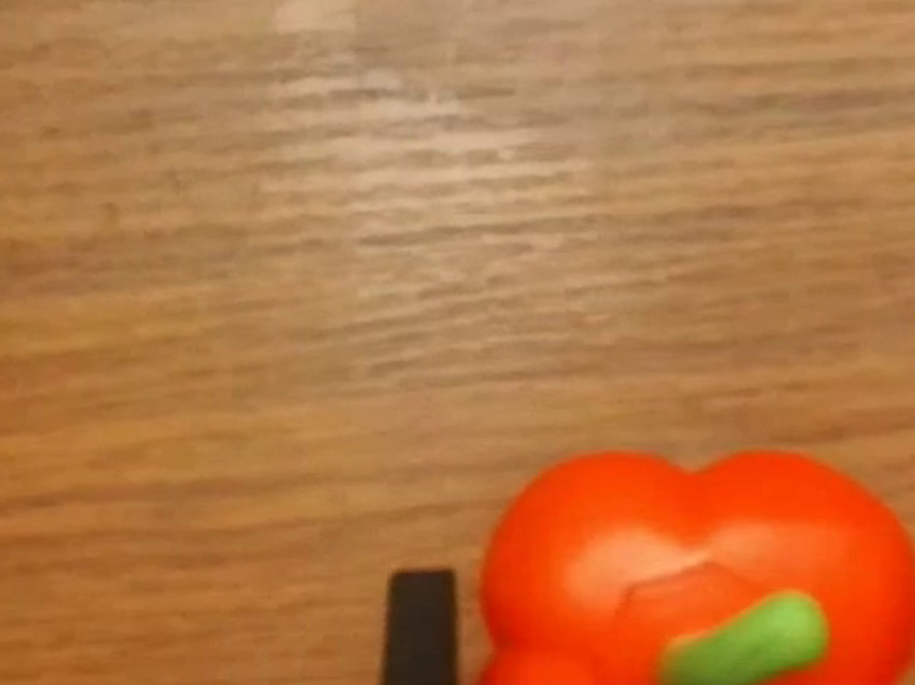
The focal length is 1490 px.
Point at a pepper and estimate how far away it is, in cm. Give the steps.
Location: (704, 596)
Opposite edges: (493, 658), (895, 683)
Span in the image = √((895 - 493)² + (683 - 658)²) = 403 px
Actual span ≈ 4.3 cm
Depth = focal length × actual span / span in the image = 1490 × 4.3 / 403 = 15.9 cm
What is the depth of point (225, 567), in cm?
22.1
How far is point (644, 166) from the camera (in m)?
0.217
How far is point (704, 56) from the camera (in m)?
0.216
